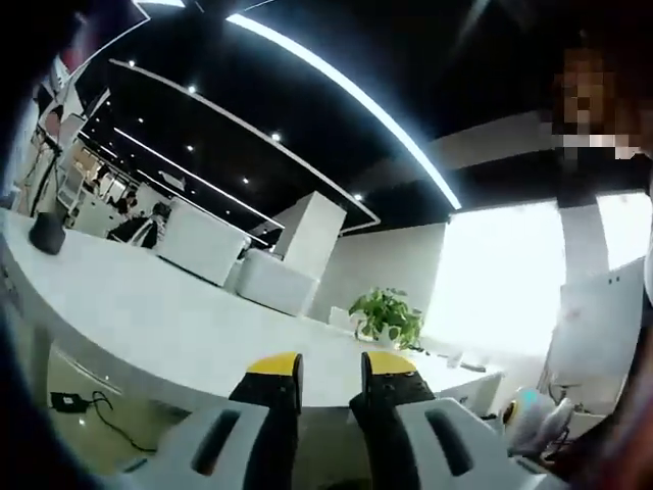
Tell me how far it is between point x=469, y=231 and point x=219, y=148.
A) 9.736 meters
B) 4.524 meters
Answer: B
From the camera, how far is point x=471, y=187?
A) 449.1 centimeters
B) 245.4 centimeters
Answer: B
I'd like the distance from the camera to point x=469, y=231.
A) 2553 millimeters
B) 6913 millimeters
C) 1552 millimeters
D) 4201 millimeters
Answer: A
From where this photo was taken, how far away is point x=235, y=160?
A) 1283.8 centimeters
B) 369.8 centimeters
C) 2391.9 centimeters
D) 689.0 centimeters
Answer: B
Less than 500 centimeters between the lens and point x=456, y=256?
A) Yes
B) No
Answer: A
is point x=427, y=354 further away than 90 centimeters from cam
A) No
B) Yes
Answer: B
